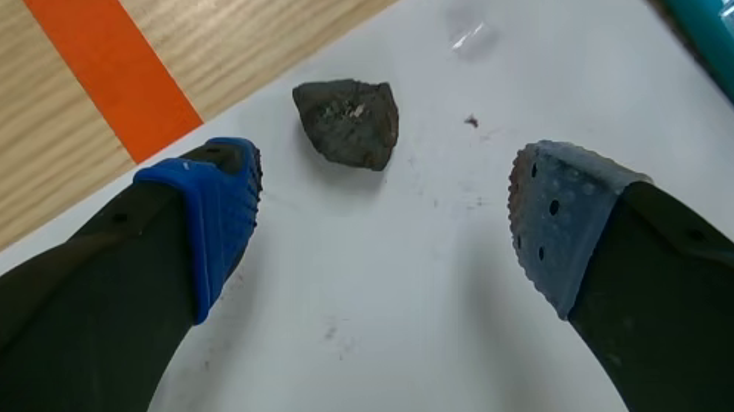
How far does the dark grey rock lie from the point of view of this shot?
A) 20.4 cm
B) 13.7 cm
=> B
